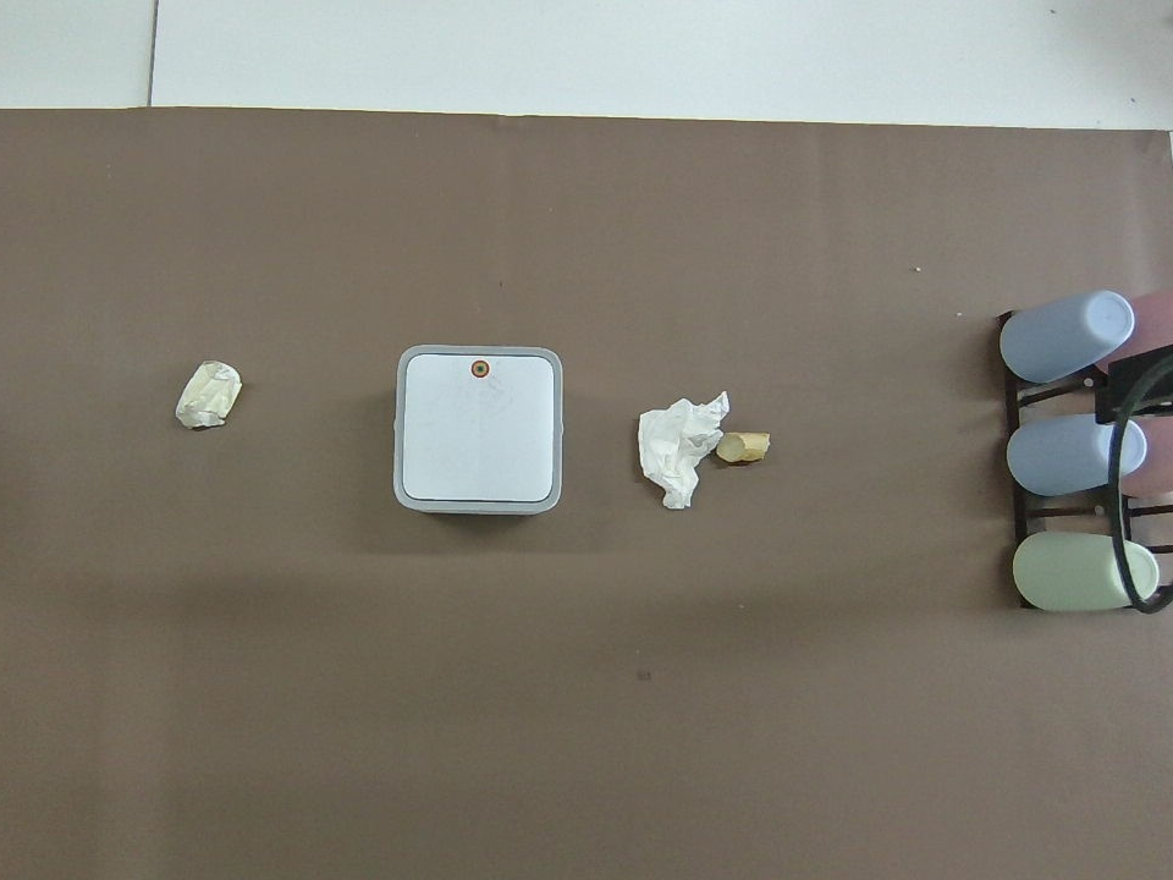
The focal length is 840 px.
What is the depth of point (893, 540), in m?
0.86
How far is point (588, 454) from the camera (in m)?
0.88
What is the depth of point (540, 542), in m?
0.86
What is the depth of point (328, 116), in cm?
92.6
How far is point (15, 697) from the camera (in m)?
0.83
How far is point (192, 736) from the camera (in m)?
0.83
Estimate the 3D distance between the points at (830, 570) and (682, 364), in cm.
26.1
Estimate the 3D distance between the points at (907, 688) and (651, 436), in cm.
36.2
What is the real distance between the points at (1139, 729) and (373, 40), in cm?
109.0
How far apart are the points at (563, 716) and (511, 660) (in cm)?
7.6
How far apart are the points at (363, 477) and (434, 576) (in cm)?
12.8
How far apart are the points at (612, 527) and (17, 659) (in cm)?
61.4
